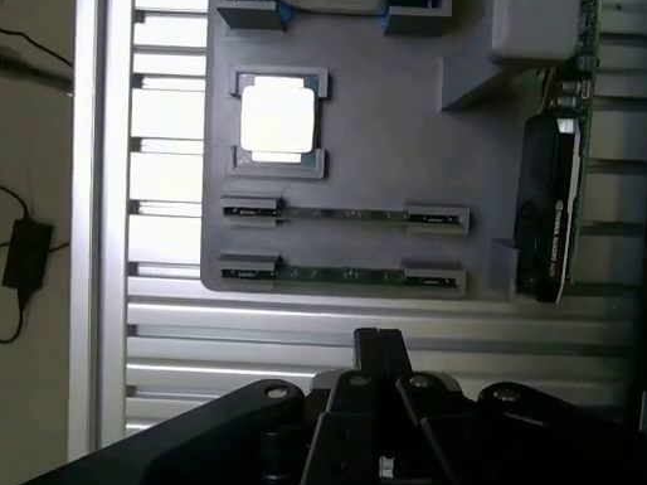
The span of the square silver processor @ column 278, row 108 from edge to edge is 4 cm.
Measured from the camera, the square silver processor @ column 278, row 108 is 29 cm away.
